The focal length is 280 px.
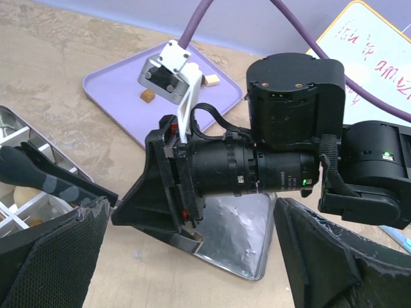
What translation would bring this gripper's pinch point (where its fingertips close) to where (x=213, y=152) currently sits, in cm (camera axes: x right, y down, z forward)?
(1.1, -2.8, 9.3)

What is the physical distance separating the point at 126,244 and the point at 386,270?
376 mm

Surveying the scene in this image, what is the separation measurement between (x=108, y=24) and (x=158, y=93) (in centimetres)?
49.2

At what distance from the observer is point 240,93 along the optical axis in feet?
2.169

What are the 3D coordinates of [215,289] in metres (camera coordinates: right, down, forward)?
(0.014, 0.200, 0.405)

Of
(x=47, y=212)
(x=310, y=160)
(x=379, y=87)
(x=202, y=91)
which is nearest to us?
(x=310, y=160)

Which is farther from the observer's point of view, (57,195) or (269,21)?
(269,21)

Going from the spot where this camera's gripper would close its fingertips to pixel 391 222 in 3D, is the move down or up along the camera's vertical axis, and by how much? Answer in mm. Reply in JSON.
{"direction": "down", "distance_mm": 24}

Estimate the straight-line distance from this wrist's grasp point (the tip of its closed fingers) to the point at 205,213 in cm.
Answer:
32.0

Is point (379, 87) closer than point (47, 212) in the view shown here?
No

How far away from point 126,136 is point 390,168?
39.9 centimetres

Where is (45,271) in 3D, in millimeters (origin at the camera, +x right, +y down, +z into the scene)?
(-53, 38, 91)

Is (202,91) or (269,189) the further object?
(202,91)

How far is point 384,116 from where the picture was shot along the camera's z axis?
66.4cm

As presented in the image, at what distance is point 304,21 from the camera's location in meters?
0.748

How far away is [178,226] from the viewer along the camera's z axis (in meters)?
0.260

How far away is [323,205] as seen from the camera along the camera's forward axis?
0.214 meters

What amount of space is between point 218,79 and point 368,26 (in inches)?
15.22

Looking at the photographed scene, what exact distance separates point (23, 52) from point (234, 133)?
18.00 inches

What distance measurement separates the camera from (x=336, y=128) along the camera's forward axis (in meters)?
0.193

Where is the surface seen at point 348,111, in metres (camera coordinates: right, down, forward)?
(0.361, -0.107, 0.684)

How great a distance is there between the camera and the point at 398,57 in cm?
64.4

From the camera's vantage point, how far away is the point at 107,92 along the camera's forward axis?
20.30 inches

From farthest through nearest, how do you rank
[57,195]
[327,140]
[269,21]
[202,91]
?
[269,21] > [202,91] > [57,195] > [327,140]

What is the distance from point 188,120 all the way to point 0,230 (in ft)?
0.823

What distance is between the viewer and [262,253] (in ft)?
1.510

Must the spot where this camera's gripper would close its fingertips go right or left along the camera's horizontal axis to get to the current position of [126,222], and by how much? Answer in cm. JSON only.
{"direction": "left", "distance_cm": 7.7}
